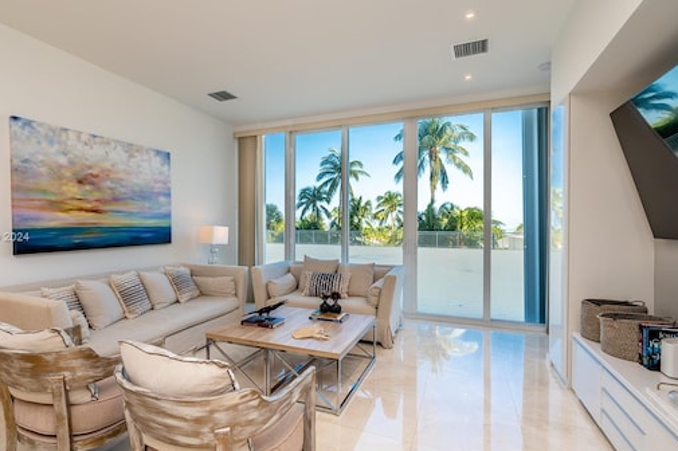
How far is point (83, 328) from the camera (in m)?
2.93
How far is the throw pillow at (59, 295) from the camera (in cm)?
310.5
